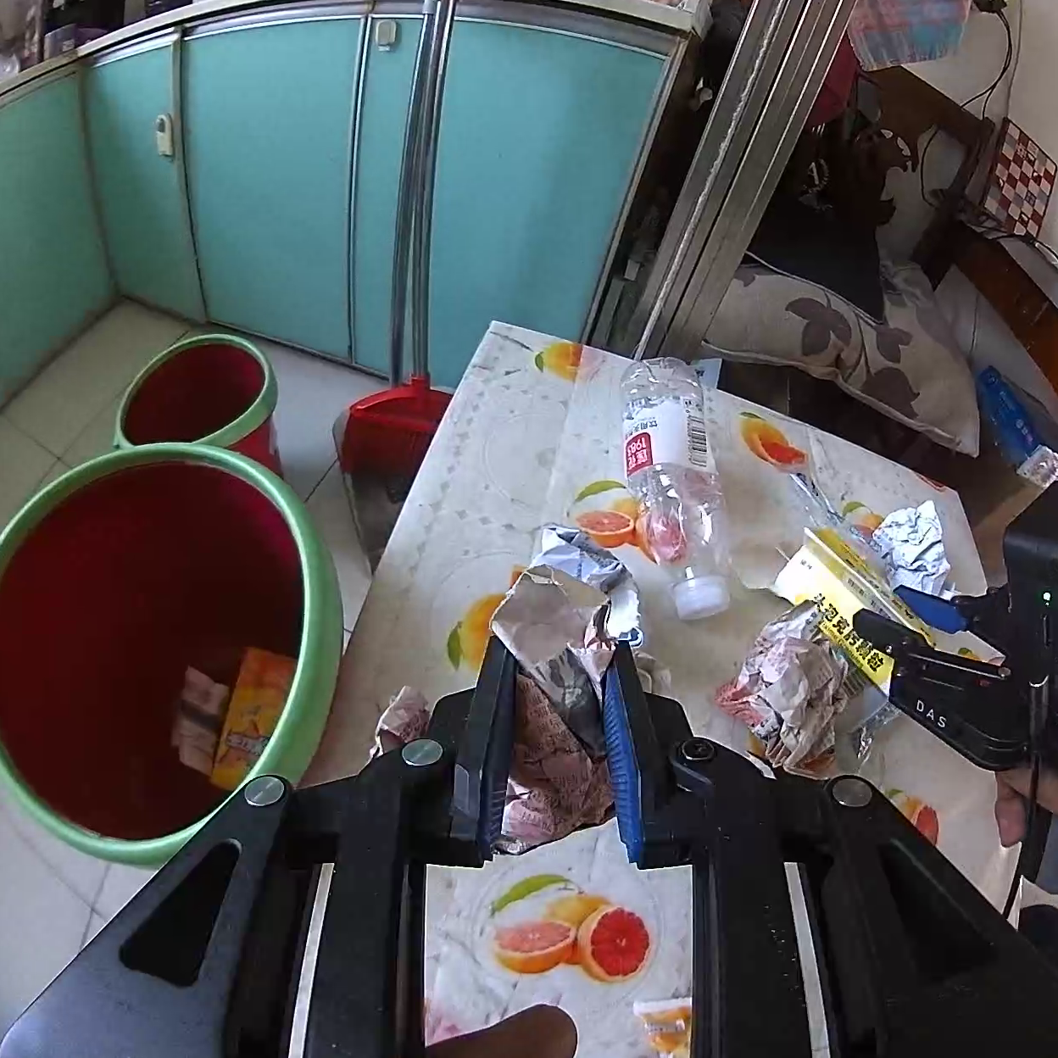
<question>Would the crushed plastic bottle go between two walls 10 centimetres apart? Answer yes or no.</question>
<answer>Yes</answer>
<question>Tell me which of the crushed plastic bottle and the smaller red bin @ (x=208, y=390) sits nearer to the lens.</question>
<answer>crushed plastic bottle</answer>
